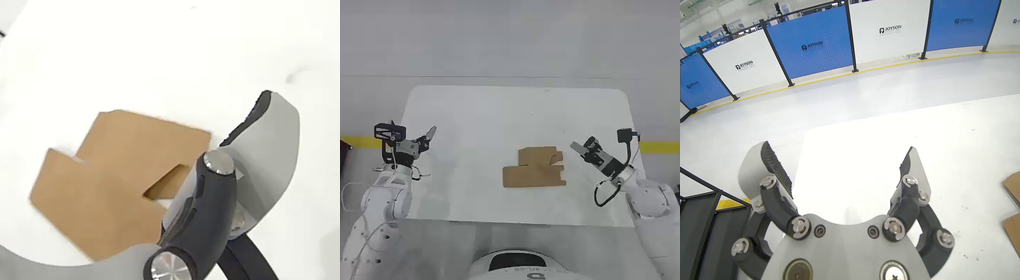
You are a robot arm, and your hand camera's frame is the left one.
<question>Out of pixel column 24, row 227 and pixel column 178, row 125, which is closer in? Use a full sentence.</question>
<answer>Looking at pixel column 24, row 227 and pixel column 178, row 125, what sits nearer the lens is pixel column 178, row 125.</answer>
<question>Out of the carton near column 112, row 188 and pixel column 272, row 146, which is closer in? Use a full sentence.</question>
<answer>Looking at the carton near column 112, row 188 and pixel column 272, row 146, what sits nearer the lens is pixel column 272, row 146.</answer>
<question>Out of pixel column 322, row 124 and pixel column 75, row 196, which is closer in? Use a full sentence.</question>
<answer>Looking at pixel column 322, row 124 and pixel column 75, row 196, what sits nearer the lens is pixel column 322, row 124.</answer>
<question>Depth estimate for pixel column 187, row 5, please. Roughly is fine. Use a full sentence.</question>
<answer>The distance between the camera and pixel column 187, row 5 comes out to 0.37 metres.</answer>
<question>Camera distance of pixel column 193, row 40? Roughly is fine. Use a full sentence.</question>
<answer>From the lens, pixel column 193, row 40 is about 0.35 metres away.</answer>
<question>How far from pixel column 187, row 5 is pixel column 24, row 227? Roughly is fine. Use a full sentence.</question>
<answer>Taking depth into account, pixel column 24, row 227 and pixel column 187, row 5 are 0.36 metres apart.</answer>
